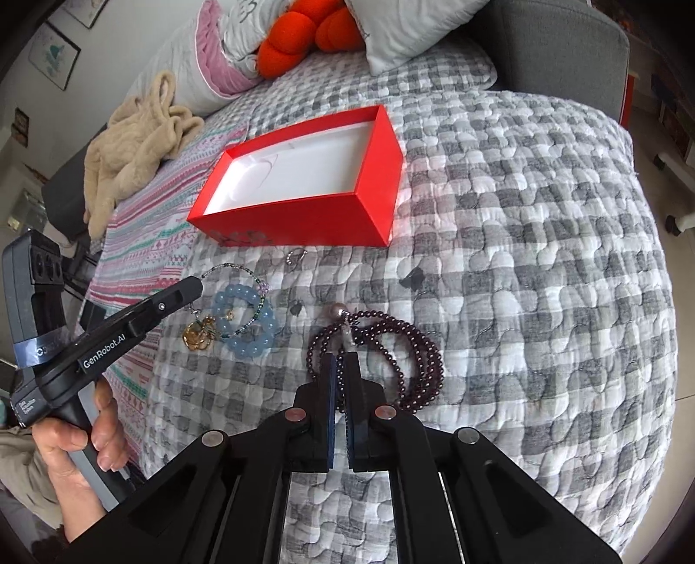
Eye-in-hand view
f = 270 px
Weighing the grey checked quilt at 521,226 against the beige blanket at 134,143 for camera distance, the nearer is the grey checked quilt.
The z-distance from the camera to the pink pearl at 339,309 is 176 mm.
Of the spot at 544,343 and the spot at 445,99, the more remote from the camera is the spot at 445,99.
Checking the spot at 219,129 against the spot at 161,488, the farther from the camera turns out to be the spot at 219,129.
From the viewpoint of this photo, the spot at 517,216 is 144 mm away.
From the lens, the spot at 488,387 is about 119 mm away.
